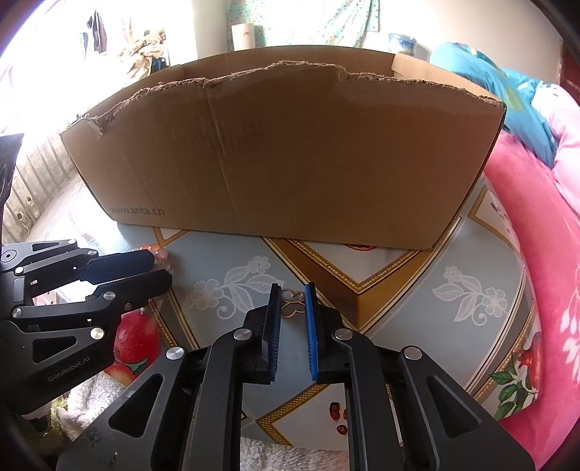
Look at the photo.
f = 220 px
How far apart are point (x=330, y=408) and point (x=339, y=98) in real space, point to point in centimeters?
Answer:
18.1 cm
How far apart are point (x=294, y=354) and point (x=363, y=326) in real space, point to point in centimeters?
Answer:
5.4 cm
How far apart are point (x=365, y=262) and point (x=405, y=330) in real space, point to point in centimeters?
Answer:
6.7 cm
please estimate depth for point (x=228, y=125)
Give it in centimeters.
Answer:
11.0 cm
Is point (x=330, y=408) nearer the camera than point (x=339, y=98), or is it the reverse?
Answer:
Point (x=339, y=98)
Camera-to-point (x=294, y=354) range in centimeters?
Answer:
14.0 cm
Determine whether point (x=363, y=326) or point (x=365, y=262) is closer to the camera.
Answer:
Point (x=363, y=326)
What is the depth value of point (x=405, y=330) in centimeters?
Answer:
14.6 cm
